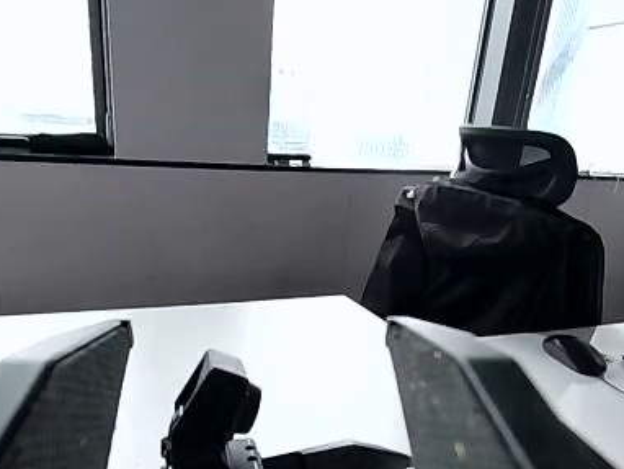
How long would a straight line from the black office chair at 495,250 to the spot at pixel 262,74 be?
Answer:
Around 87.8 centimetres.
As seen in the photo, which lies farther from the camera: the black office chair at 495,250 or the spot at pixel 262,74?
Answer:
the spot at pixel 262,74
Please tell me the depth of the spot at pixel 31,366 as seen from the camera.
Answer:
The spot at pixel 31,366 sits about 7.2 centimetres away.
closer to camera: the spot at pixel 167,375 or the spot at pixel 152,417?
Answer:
The spot at pixel 152,417 is closer to the camera.
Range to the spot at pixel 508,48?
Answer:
It's roughly 192.2 centimetres from the lens.
